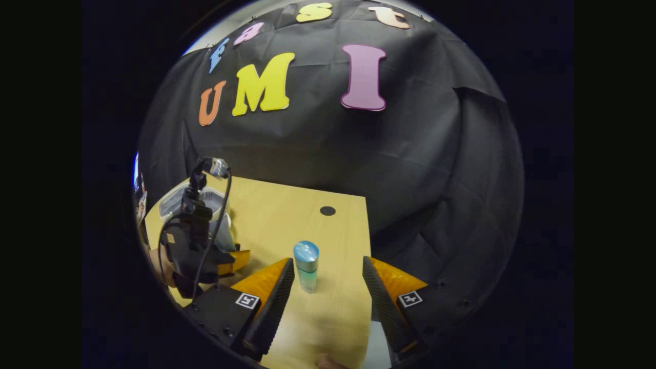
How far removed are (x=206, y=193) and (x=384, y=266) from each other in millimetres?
655

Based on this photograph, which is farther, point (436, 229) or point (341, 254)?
point (436, 229)

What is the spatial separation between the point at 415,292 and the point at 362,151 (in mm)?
587

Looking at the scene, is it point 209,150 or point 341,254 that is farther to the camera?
point 209,150

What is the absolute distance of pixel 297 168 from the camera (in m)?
0.679

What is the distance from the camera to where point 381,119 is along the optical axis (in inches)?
20.86

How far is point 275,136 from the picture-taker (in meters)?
0.618

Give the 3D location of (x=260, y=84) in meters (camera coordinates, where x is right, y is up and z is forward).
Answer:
(-0.303, 0.513, 0.518)

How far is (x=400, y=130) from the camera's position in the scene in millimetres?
539

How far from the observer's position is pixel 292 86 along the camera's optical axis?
0.508 m

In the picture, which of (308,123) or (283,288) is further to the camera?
(308,123)

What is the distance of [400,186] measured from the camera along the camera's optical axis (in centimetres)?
64.3

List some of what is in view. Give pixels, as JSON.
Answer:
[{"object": "suitcase", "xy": [177, 202]}]

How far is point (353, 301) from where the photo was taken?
262mm

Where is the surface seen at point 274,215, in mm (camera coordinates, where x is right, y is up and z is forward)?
(-182, -104, 510)

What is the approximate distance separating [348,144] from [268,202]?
393 mm

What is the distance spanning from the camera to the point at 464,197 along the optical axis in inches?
20.43

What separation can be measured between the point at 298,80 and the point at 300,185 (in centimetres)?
52.1
